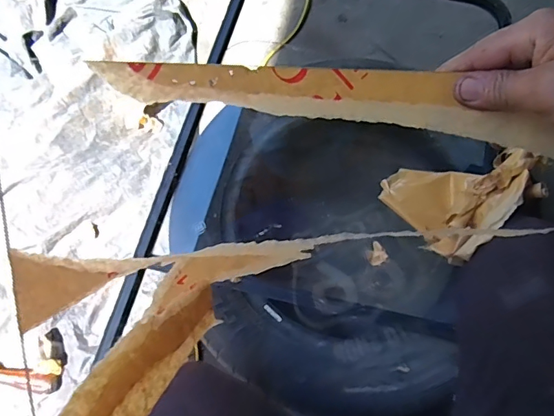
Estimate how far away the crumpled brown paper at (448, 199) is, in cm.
60.8
